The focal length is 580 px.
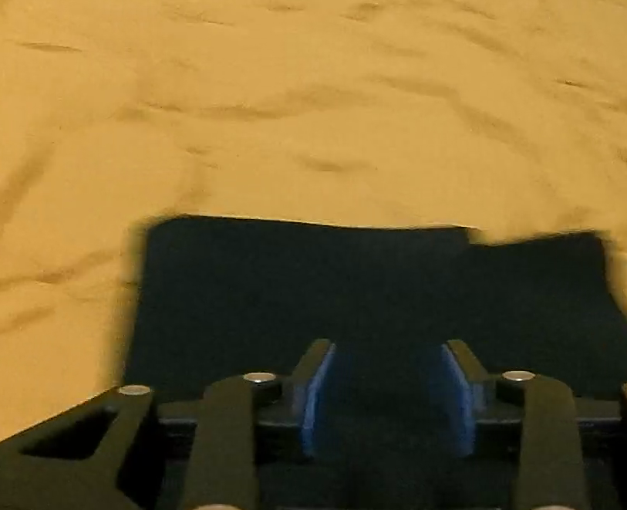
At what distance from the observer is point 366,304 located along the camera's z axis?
11.28 inches

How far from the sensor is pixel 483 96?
1.449 feet

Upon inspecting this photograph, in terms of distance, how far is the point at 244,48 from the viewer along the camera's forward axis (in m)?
0.475

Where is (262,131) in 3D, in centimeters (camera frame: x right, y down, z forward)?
(-3.7, -8.6, 40.0)

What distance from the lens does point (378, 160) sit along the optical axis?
38.4 centimetres

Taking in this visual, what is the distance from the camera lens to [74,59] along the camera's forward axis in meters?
0.447

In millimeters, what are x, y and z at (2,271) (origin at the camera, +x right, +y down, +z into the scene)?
(-180, 12, 298)

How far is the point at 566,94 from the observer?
1.513ft

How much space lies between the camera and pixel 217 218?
331 mm

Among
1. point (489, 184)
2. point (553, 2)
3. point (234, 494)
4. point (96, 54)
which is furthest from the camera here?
point (553, 2)

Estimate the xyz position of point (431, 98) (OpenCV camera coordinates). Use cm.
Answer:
(9.2, -12.3, 43.8)

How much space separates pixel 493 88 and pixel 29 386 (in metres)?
0.406

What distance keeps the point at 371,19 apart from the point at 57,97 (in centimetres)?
30.1

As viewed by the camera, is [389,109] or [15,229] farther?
[389,109]

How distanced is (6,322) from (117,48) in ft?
0.937

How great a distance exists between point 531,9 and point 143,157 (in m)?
0.489

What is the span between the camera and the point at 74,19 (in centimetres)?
49.8

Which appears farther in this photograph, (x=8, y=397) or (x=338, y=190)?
(x=338, y=190)

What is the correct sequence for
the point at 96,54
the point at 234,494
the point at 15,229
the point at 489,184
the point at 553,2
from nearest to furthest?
1. the point at 234,494
2. the point at 15,229
3. the point at 489,184
4. the point at 96,54
5. the point at 553,2

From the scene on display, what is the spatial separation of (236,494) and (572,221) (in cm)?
34.3

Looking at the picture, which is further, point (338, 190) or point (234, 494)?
point (338, 190)

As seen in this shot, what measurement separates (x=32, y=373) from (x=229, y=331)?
10.3 cm

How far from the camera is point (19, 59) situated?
1.459ft
